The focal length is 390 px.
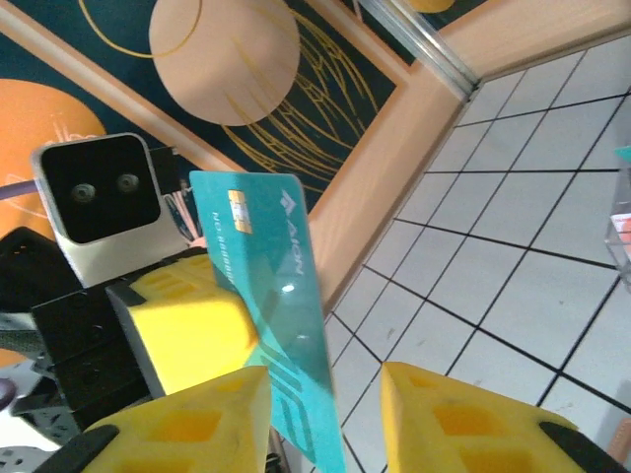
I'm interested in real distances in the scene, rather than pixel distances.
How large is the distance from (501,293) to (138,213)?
0.367 metres

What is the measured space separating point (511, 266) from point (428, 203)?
23.3 centimetres

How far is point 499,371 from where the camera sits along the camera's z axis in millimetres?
359

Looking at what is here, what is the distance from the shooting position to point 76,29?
0.599 m

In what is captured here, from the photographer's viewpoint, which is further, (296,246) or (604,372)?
(604,372)

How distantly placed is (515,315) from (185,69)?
2.012 feet

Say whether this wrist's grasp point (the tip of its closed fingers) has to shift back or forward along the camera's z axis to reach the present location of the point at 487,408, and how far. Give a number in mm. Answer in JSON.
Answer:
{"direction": "back", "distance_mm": 25}

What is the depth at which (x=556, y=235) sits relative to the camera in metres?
0.391

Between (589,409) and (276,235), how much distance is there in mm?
312

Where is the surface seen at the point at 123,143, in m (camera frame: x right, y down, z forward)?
(-0.084, -0.042, 0.169)

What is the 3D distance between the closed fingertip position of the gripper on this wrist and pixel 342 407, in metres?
0.465

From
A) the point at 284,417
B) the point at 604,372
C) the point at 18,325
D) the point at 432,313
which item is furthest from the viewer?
the point at 432,313

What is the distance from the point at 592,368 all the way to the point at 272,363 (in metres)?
0.298

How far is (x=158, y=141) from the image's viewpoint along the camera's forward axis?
0.657 meters

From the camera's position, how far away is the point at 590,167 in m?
0.403

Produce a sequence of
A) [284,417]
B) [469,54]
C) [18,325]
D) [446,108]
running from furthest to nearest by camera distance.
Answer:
1. [446,108]
2. [469,54]
3. [18,325]
4. [284,417]

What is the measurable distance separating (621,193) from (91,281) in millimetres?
361

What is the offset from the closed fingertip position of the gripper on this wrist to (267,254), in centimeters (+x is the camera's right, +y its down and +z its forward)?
(-1.4, -3.1, 0.1)

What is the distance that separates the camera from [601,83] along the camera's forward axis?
18.00 inches

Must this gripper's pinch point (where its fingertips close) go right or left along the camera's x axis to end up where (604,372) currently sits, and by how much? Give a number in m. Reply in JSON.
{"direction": "right", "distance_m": 0.214}

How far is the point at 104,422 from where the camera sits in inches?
2.60

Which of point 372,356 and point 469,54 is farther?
point 469,54

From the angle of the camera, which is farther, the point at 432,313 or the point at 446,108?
the point at 446,108

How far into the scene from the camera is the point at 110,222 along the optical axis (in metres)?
0.169

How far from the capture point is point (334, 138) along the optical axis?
2.427 feet

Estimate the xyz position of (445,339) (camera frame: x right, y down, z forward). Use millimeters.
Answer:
(146, 111, 436)

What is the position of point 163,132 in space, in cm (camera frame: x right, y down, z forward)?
(-25.7, -18.3, 65.6)
